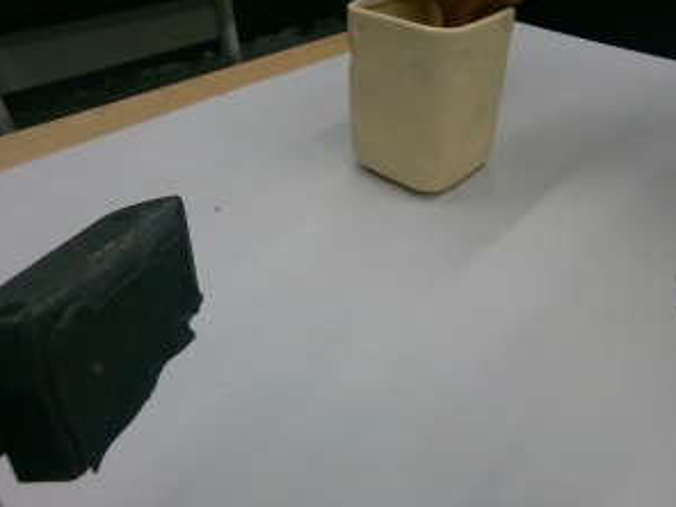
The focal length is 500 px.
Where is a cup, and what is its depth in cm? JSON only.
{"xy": [425, 97], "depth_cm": 28.5}
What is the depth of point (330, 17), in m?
2.473
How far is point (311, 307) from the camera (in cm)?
25.4
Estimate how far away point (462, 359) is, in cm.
23.3
